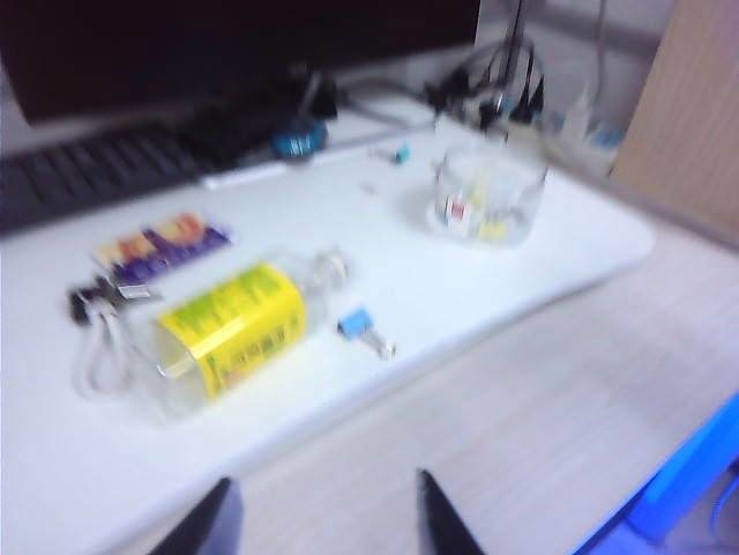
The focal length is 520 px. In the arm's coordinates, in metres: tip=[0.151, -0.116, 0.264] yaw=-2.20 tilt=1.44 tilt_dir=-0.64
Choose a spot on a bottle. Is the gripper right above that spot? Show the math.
Bottle: pixel (222, 334)
Spot straight below the gripper: below the picture
Offset right in the picture ~ -0.085 m
Offset up in the picture ~ 0.186 m
Picture right, in the arm's axes = (cos(yaw), sin(yaw)) = (cos(-2.20), sin(-2.20)) = (-0.589, -0.808)
Picture up, in the arm's axes = (-sin(yaw), cos(yaw)) = (0.808, -0.589)
Move = offset right * picture right + offset up * picture up = -0.085 * (-0.589, -0.808) + 0.186 * (0.808, -0.589) = (0.200, -0.041) m
Target = tip + move = (0.151, -0.116) + (0.200, -0.041) = (0.351, -0.157) m
Length of the move = sqrt(0.200**2 + (-0.041)**2) = 0.204 m
Lined up (within 0.02 m)? 0.204 >= 0.02, so no
